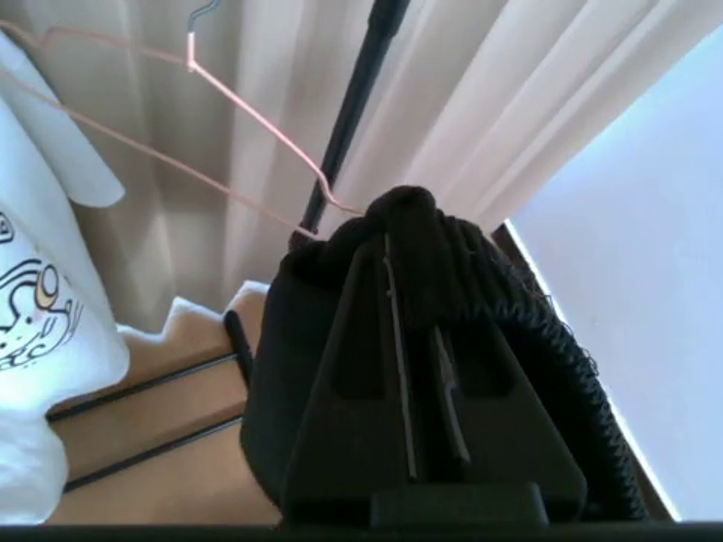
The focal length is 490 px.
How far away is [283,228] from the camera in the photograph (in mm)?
1139

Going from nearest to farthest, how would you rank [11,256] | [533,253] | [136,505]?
1. [11,256]
2. [136,505]
3. [533,253]

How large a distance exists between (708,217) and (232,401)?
1.282 metres

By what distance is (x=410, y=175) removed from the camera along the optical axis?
1089mm

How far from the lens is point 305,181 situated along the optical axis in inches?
38.70

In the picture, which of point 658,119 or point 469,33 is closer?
point 469,33

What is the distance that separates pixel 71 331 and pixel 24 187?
23.7cm

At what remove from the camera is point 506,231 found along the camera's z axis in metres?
1.703

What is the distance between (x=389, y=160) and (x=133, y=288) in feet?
1.889

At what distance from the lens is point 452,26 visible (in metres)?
0.697

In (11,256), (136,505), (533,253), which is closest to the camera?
(11,256)

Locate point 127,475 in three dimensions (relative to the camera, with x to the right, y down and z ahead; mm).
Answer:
(-565, 495, 1186)

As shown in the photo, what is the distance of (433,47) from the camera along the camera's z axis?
727 millimetres

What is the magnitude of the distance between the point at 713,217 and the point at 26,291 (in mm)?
1346

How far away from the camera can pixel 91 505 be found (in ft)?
3.730

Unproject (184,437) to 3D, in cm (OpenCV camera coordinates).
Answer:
(-45.2, 42.8, 126.1)

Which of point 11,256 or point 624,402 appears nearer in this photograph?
point 11,256

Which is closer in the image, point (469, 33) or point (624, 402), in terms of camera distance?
point (469, 33)

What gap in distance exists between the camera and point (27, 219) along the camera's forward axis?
53.3 centimetres

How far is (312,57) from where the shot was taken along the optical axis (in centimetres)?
68.4

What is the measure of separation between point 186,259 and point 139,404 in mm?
436

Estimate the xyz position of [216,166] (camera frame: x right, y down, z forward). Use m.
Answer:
(-0.232, -0.168, 0.792)

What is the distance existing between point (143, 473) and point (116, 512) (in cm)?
9.8
